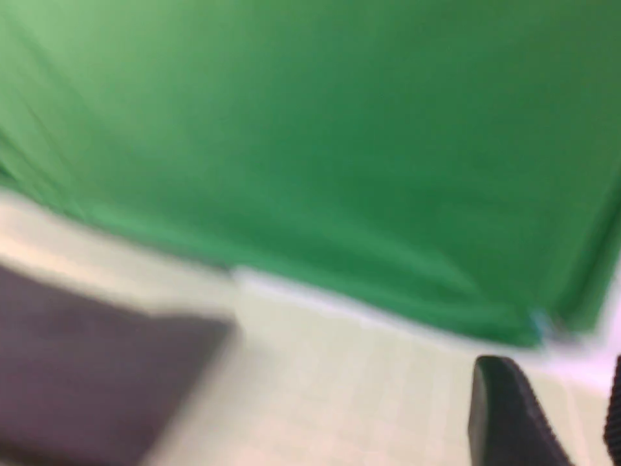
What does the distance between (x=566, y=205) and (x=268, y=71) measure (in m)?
0.373

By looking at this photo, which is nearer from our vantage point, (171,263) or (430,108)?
(430,108)

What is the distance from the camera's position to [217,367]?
58.7 centimetres

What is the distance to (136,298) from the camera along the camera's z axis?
2.266 feet

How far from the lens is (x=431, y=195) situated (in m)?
0.693

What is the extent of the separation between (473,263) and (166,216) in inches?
15.75

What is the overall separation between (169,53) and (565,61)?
1.440ft

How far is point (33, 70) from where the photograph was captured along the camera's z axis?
74.6cm

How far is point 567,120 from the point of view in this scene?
62.8 cm

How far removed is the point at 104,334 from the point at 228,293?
0.586ft

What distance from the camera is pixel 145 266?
0.767 metres

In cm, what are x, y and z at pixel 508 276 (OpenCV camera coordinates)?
(24.2, 5.3, 70.1)

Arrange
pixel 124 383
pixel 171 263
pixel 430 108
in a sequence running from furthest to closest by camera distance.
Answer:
1. pixel 171 263
2. pixel 430 108
3. pixel 124 383

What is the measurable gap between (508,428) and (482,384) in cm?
1.2

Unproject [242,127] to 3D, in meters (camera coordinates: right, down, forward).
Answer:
(-0.081, -0.126, 0.712)

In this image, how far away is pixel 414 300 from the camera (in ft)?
2.427

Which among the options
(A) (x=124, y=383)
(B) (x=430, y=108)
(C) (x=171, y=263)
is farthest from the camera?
(C) (x=171, y=263)

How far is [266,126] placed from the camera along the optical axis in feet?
2.314

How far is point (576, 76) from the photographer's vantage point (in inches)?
24.02

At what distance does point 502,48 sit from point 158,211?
1.533 feet

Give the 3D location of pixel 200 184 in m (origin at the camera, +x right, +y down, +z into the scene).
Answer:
(-0.138, -0.061, 0.754)

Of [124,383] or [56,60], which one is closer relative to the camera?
[124,383]
